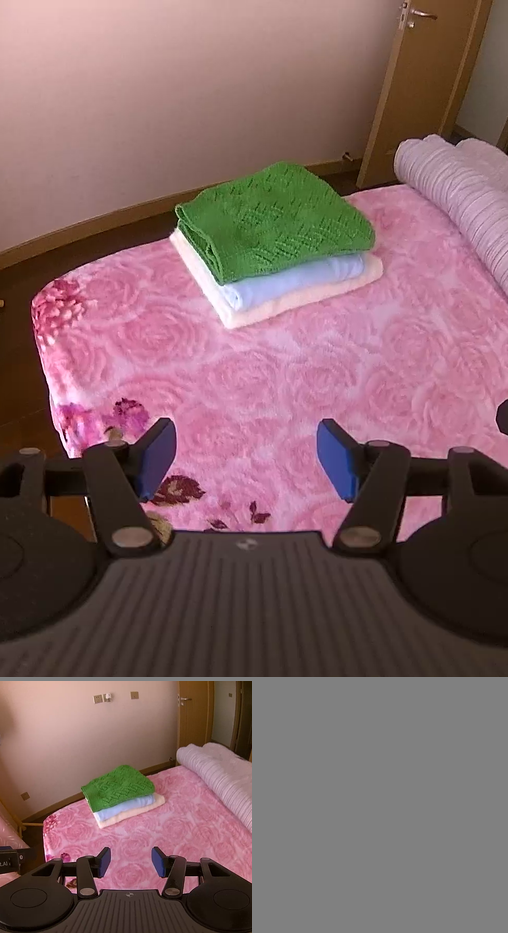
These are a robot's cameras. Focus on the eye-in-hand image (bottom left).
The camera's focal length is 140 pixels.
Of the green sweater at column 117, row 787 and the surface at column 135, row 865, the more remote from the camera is the green sweater at column 117, row 787.
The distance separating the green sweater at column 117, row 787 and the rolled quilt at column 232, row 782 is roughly 57 cm.
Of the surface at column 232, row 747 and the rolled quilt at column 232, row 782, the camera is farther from the surface at column 232, row 747.
